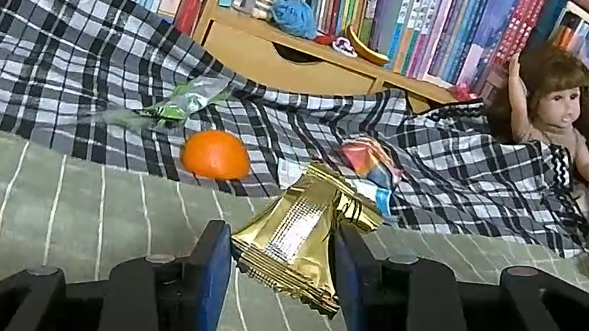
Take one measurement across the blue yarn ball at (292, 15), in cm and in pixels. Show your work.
Real size: about 5.9 cm
Edges: (271, 10), (315, 22)
Size in the image = sqrt((315 - 271)^2 + (22 - 10)^2) = 46 px
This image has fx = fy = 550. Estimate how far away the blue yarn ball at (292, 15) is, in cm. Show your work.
Distance = focal length * real size / size in the image = 550 * 5.9 / 46 = 70.5 cm
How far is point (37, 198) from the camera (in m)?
0.304
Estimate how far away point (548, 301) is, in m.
0.084
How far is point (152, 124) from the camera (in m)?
0.474
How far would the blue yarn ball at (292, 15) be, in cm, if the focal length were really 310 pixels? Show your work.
Distance = focal length * real size / size in the image = 310 * 5.9 / 46 = 39.8 cm
